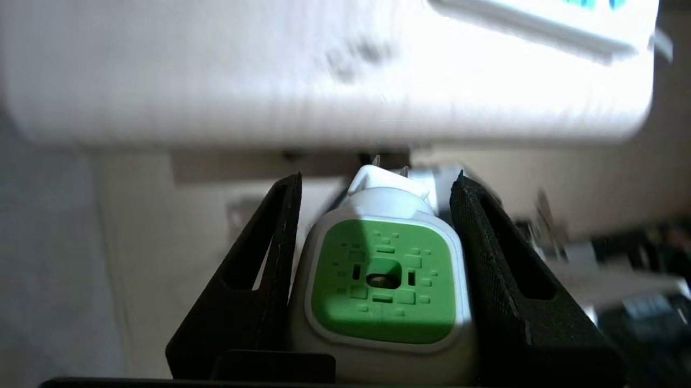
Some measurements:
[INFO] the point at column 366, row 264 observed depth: 84 mm
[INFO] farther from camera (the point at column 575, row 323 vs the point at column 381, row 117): the point at column 381, row 117
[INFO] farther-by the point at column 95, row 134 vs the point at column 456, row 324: 154 mm
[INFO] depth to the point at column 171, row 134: 238 mm
